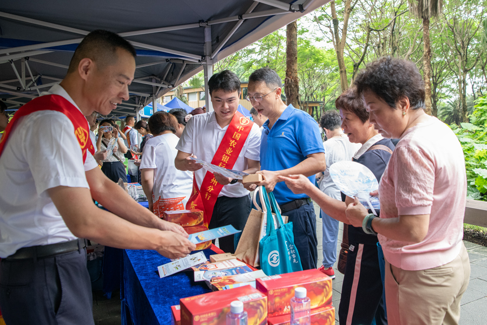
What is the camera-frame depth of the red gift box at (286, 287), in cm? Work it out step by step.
Edge pixels: (261, 291), (331, 279)
Physical span across the view ≈ 27.0 cm
Span in the image = √((331 − 261)² + (291 − 279)²) = 71 px
Focal length ≈ 320 px
Depth = focal length × physical span / span in the image = 320 × 27.0 / 71 = 121.7 cm
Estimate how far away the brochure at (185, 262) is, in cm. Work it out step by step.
Edge pixels: (158, 273), (205, 255)
Physical span across the view ≈ 29.0 cm
Span in the image = √((205 − 158)² + (273 − 255)²) = 50 px
Depth = focal length × physical span / span in the image = 320 × 29.0 / 50 = 185.6 cm
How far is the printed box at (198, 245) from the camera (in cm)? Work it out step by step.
Edge pixels: (195, 225), (201, 249)
Physical span across the view ≈ 18.0 cm
Span in the image = √((201 − 195)² + (249 − 225)²) = 25 px
Depth = focal length × physical span / span in the image = 320 × 18.0 / 25 = 230.4 cm
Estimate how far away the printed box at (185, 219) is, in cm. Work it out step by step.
Edge pixels: (164, 219), (203, 216)
Physical span across the view ≈ 29.3 cm
Span in the image = √((203 − 164)² + (219 − 216)²) = 39 px
Depth = focal length × physical span / span in the image = 320 × 29.3 / 39 = 240.4 cm
